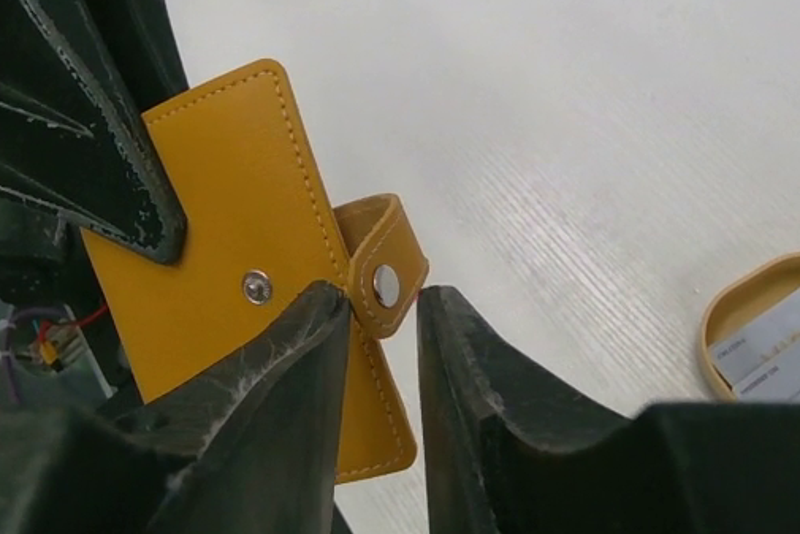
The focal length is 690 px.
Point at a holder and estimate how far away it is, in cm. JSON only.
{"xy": [233, 214], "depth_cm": 16.8}
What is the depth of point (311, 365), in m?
0.092
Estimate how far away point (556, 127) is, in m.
0.500
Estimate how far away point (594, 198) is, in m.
0.474
